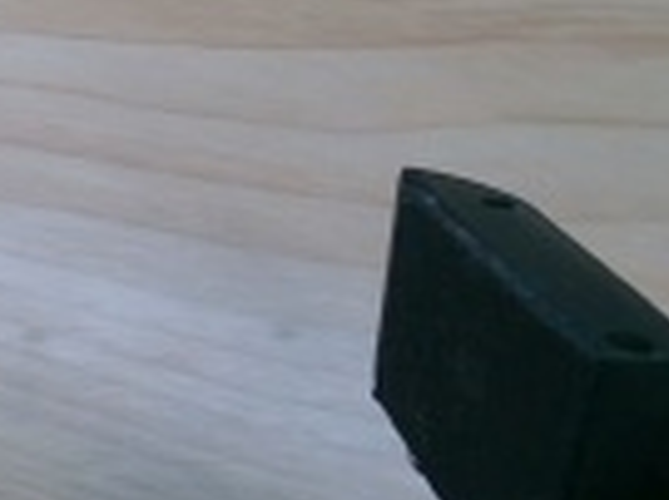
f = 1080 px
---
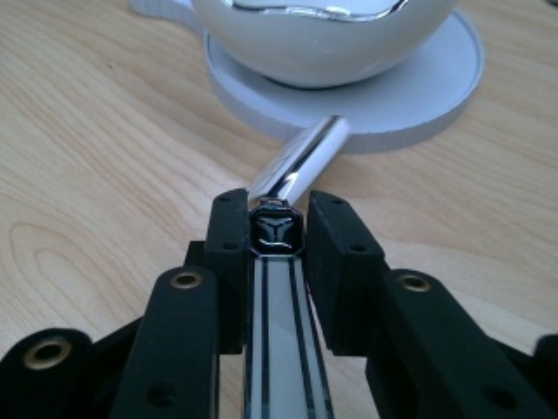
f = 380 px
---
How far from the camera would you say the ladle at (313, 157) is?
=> About 0.166 meters from the camera.
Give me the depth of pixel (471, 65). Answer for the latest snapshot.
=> I'd say 0.228 meters.
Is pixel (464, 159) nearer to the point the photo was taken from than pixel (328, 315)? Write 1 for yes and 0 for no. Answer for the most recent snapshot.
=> 0
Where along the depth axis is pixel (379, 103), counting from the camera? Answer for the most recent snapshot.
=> Looks like 0.207 meters.
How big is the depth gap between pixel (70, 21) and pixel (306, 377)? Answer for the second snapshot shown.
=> I'd say 0.195 meters.
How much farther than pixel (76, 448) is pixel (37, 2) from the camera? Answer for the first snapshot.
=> 0.037 meters more distance.
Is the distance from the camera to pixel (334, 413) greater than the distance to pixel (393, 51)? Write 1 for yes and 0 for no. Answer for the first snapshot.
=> 0
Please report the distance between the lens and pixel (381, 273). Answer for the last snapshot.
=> 0.080 meters from the camera.
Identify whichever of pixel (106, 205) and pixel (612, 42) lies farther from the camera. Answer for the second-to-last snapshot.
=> That's pixel (612, 42).
